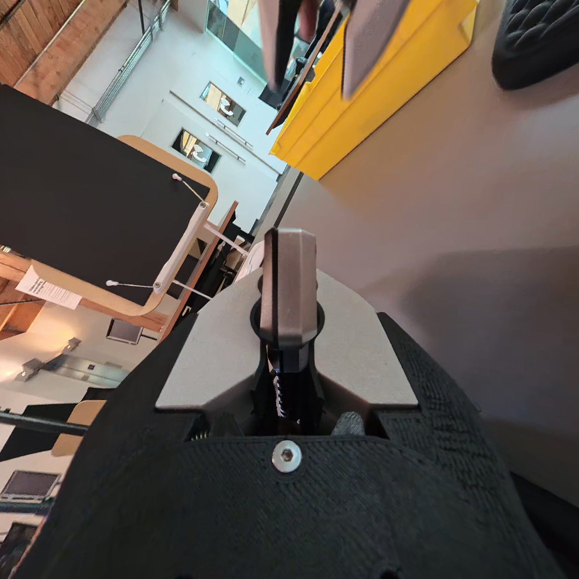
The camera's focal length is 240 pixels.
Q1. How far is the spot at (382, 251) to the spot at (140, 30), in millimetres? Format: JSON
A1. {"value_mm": 6098}

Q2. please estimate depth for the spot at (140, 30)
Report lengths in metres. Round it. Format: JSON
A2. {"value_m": 3.93}

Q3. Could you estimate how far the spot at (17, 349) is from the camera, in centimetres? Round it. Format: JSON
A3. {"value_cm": 453}

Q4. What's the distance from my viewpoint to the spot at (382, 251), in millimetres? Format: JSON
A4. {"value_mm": 214}

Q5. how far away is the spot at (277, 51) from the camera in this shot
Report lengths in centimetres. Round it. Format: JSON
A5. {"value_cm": 12}

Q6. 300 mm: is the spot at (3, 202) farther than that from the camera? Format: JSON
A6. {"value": true}

